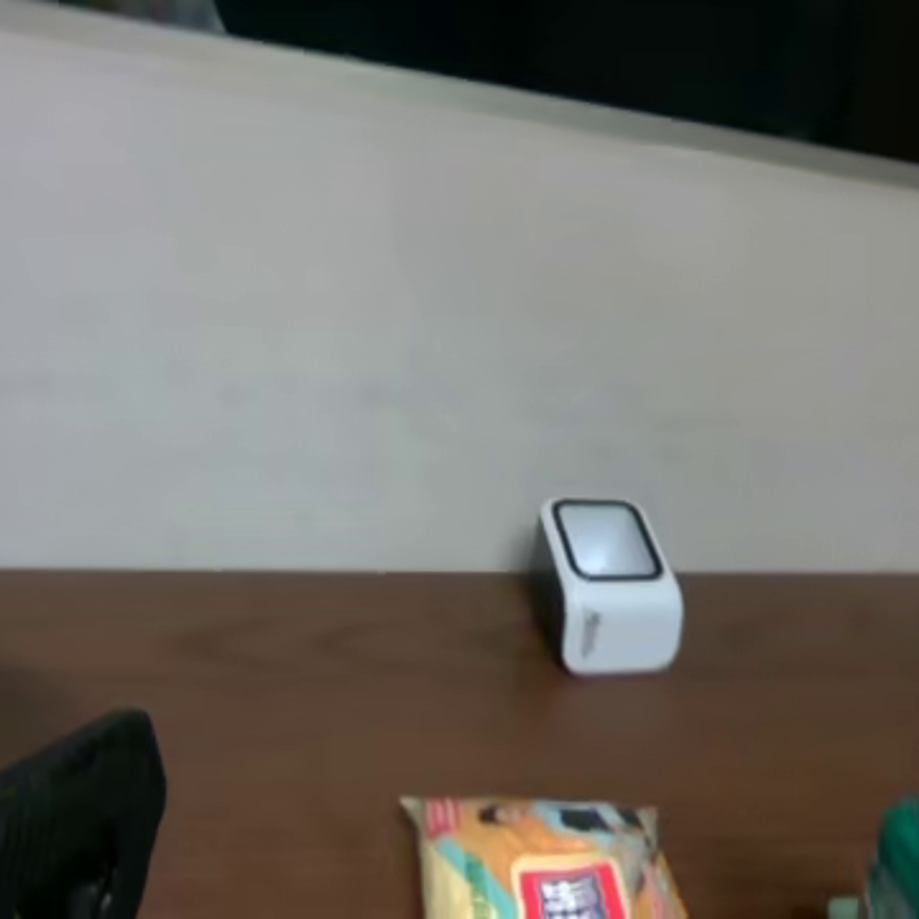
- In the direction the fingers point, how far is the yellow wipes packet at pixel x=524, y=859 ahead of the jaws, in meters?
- 0.178 meters
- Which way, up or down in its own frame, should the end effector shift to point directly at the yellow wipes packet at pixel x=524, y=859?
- down
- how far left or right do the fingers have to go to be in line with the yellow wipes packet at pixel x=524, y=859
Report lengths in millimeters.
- 13 millimeters to the left
